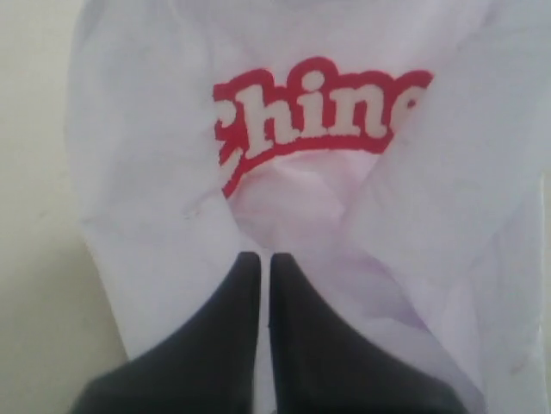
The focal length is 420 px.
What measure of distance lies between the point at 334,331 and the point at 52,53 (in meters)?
0.32

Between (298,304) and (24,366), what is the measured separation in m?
0.20

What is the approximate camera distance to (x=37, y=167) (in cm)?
27.5

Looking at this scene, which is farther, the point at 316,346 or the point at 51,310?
the point at 51,310

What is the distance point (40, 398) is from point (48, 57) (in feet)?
0.75

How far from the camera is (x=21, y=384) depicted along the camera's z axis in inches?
8.66

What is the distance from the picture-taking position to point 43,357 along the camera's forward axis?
0.23m

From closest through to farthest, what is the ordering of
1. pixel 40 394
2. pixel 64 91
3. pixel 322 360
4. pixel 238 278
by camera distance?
pixel 322 360, pixel 238 278, pixel 40 394, pixel 64 91

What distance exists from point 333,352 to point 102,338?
215 millimetres

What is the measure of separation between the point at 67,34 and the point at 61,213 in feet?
0.50

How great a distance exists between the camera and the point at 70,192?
0.28m

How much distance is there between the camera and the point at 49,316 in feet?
0.79

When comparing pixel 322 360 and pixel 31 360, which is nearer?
pixel 322 360

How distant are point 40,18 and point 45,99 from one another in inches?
3.01

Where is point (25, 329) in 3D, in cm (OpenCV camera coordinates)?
(-13.4, 7.7, 23.2)

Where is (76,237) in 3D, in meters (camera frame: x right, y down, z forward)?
(-0.123, 0.031, 0.266)

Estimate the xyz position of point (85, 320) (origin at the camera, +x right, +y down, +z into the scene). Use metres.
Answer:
(-0.109, 0.076, 0.247)

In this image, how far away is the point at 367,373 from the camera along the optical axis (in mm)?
64

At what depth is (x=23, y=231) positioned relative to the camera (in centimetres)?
25.3

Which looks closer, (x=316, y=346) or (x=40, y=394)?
(x=316, y=346)

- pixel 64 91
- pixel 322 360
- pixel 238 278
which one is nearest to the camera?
pixel 322 360

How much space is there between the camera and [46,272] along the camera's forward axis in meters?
0.25

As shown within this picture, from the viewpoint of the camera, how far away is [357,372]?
0.212ft
